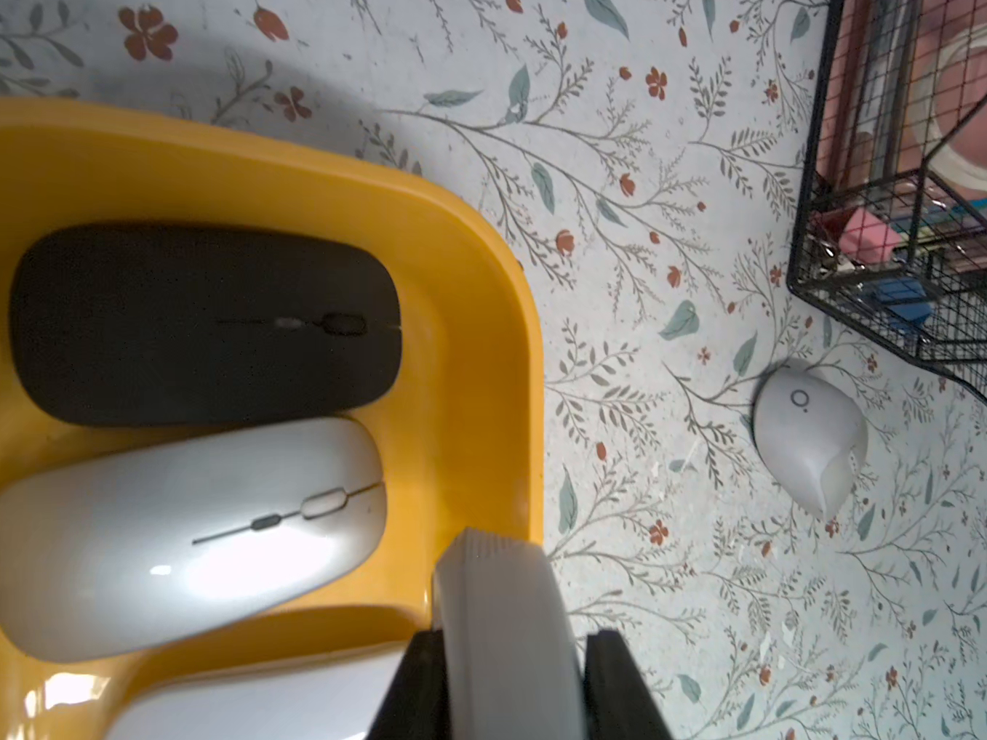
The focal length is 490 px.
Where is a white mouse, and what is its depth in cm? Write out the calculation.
Pixel: (810, 424)
Opposite edges: (754, 408), (857, 472)
Size in pixels = sqrt((857 - 754)^2 + (472 - 408)^2) = 121 px
Physical size ≈ 7.3 cm
Distance from the camera = focal length * physical size / size in pixels = 490 * 7.3 / 121 = 29.6 cm
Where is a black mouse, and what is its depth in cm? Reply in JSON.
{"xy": [165, 323], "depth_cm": 14.4}
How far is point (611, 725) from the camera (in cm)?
6.6
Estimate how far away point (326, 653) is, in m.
0.176
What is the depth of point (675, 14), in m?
0.278
